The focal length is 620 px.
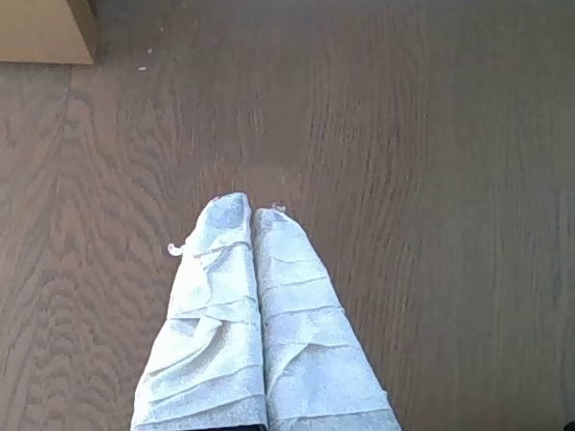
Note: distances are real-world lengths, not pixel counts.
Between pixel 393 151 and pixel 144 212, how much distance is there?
0.274m

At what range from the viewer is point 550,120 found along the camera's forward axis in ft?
2.400

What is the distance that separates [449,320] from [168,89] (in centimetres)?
38.5

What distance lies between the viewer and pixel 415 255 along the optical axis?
67.9 cm

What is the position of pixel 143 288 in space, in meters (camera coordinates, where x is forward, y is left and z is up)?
(0.636, 0.151, -0.076)

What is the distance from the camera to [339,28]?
0.729 meters

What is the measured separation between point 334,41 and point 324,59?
2.5 centimetres

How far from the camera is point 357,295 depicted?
660 mm

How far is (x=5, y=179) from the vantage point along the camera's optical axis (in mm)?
643

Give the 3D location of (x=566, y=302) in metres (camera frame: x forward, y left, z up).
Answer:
(0.686, -0.278, -0.090)

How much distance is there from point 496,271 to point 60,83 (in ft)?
1.664

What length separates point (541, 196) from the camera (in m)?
0.710

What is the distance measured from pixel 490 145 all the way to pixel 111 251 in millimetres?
419

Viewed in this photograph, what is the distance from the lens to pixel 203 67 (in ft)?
2.296

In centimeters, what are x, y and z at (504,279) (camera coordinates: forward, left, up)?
(68.4, -21.7, -6.7)

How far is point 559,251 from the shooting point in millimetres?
698

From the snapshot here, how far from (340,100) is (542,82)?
220 mm

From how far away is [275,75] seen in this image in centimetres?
70.8
